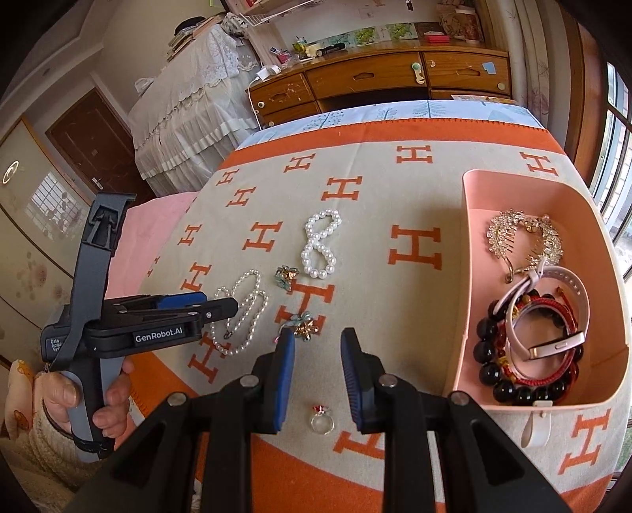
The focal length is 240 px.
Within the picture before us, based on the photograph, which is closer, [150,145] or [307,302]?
[307,302]

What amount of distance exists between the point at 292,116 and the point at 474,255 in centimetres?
114.6

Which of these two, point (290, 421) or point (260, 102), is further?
point (260, 102)

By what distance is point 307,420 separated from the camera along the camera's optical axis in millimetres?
150

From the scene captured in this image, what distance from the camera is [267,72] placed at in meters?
0.887

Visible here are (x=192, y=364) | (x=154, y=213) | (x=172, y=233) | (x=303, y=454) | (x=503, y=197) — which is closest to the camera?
(x=303, y=454)

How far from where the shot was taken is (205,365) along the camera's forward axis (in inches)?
8.25

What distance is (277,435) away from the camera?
0.150 meters

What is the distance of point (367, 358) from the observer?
0.095 m

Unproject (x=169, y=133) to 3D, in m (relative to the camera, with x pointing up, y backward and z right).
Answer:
(0.948, -1.224, -1.008)

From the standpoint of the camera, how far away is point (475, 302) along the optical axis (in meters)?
0.147

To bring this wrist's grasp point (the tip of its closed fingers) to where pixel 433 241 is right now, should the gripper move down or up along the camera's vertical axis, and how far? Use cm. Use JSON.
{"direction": "up", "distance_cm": 6.3}

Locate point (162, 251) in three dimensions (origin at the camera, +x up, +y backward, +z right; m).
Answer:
(0.037, -0.381, -0.287)

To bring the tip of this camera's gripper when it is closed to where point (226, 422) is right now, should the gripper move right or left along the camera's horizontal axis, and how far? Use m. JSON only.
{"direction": "left", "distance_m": 0.027}

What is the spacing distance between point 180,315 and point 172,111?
67.72 inches

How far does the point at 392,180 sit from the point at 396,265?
0.117 metres

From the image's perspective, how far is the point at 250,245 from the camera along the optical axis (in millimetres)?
280

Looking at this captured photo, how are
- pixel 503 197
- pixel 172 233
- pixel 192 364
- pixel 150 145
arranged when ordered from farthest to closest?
pixel 150 145, pixel 172 233, pixel 192 364, pixel 503 197

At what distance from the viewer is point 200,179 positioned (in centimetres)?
147.8

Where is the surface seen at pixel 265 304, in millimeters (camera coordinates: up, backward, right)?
(-30, -221, -48)

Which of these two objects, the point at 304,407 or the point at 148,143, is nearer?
the point at 304,407

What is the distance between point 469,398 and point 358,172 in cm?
27.6

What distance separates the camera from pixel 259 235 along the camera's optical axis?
284 mm

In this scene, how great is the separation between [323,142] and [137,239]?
96.8 centimetres

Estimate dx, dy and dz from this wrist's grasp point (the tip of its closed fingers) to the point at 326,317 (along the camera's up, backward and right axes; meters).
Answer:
(0.000, -0.062, 0.007)

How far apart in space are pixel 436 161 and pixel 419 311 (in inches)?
7.55

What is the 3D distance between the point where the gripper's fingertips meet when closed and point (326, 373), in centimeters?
5.3
